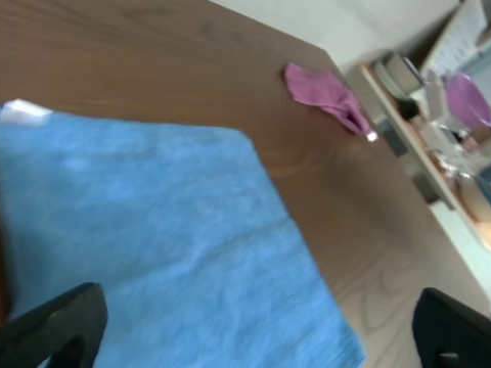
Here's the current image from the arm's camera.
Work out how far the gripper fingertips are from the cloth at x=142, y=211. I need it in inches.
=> 7.6 inches
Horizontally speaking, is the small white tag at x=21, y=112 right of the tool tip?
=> no
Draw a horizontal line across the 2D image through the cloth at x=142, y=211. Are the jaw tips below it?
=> yes
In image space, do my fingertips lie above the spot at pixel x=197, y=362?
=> yes
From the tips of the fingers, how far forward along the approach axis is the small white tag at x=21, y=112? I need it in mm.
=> 164 millimeters
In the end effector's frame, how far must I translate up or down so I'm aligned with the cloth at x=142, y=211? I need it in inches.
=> down: 2.5 inches
